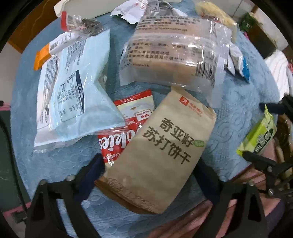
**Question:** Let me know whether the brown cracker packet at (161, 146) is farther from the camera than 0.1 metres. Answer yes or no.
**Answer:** No.

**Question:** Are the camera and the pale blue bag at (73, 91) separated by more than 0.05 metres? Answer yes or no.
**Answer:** Yes.

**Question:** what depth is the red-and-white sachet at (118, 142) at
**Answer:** 0.098 metres.

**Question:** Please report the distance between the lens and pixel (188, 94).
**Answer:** 0.105 metres.

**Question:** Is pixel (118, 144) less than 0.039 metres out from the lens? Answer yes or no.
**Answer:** No.

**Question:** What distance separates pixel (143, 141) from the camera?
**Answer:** 0.086 metres.

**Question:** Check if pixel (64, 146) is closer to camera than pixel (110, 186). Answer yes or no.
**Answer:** No.

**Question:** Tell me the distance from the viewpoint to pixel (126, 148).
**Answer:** 0.083 metres.

